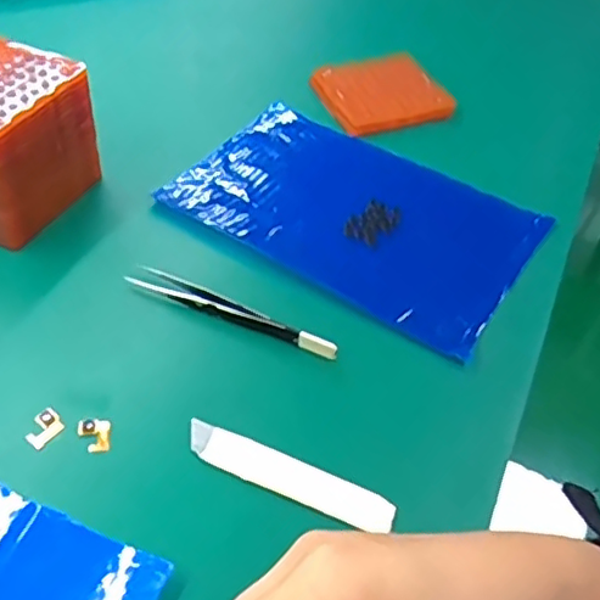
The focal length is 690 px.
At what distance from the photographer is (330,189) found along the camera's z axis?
47.1 cm

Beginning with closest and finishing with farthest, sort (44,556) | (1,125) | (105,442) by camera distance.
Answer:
(44,556), (105,442), (1,125)

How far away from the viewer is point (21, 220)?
403 mm

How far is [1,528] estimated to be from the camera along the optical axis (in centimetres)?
29.9

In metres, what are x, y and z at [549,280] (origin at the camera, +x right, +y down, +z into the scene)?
(0.146, -0.011, 0.409)

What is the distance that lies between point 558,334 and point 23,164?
4.604 ft

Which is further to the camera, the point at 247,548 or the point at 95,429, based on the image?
the point at 95,429

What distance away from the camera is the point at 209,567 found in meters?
0.294

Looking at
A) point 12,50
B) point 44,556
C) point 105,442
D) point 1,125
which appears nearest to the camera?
point 44,556

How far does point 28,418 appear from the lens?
336 mm

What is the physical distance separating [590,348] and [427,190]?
50.14 inches

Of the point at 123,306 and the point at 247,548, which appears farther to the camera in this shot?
the point at 123,306

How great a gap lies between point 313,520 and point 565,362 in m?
1.387

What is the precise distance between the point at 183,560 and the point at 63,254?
0.666ft

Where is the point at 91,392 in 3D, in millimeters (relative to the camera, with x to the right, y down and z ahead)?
(-104, 46, 347)

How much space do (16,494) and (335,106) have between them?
35.7 centimetres

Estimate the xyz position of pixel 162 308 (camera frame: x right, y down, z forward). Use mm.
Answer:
(-77, 5, 386)

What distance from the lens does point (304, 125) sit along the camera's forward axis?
0.521m

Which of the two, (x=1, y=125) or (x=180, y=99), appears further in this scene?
(x=180, y=99)

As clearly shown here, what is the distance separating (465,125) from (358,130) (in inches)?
39.49

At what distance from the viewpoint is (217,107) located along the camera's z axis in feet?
1.844

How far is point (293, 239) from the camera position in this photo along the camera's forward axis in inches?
17.18

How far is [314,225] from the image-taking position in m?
0.446
